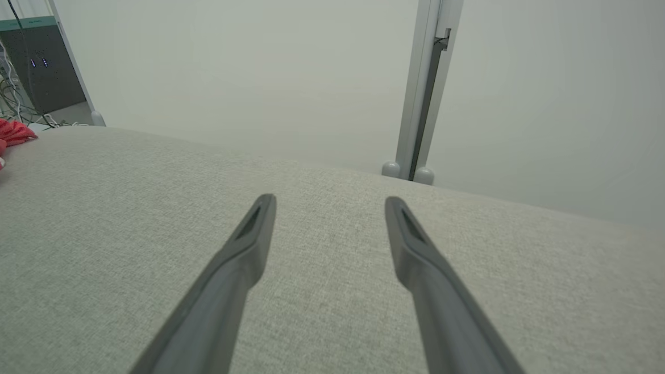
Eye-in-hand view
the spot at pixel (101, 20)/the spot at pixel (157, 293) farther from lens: the spot at pixel (101, 20)
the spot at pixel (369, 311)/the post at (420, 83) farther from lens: the post at (420, 83)
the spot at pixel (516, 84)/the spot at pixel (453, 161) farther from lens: the spot at pixel (453, 161)
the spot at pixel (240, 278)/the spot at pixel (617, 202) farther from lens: the spot at pixel (617, 202)
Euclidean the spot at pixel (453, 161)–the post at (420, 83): 168 mm
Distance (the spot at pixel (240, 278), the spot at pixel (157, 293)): 133 mm
